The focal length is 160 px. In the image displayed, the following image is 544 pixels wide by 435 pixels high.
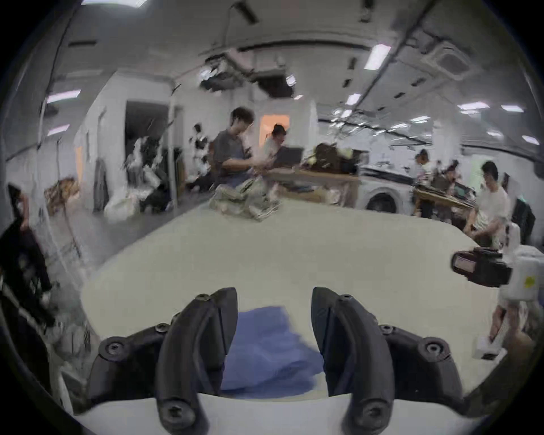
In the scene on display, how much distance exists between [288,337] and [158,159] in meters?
3.145

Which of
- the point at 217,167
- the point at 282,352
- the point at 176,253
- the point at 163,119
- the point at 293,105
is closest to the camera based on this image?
the point at 282,352

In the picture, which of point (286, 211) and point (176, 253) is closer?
point (176, 253)

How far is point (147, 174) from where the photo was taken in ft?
6.853

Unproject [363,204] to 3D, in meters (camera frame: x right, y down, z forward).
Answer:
(0.848, -0.131, 1.348)

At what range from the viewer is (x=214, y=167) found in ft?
4.982

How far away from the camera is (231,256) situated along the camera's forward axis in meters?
0.481

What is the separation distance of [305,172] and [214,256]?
112.7cm

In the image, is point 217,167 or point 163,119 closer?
point 217,167

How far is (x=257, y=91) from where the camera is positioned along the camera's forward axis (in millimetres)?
5051

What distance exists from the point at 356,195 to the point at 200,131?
3398mm

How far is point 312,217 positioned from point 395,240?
443 millimetres

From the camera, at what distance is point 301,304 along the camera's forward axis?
33.3 cm

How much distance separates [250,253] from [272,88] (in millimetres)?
5887

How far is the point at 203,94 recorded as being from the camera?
13.040 ft

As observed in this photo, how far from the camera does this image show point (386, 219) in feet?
2.840

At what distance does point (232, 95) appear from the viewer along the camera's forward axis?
4824 mm

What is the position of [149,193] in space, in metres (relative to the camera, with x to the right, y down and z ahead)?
(-1.981, -0.392, 2.109)

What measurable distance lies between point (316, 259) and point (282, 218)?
335mm

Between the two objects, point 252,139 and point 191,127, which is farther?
point 252,139

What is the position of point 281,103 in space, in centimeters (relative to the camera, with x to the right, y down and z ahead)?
(33.9, -440.9, 518.6)

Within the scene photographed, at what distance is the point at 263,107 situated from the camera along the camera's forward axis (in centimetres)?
534.7

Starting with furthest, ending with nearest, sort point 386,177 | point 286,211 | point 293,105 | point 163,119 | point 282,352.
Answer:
point 293,105 → point 163,119 → point 386,177 → point 286,211 → point 282,352
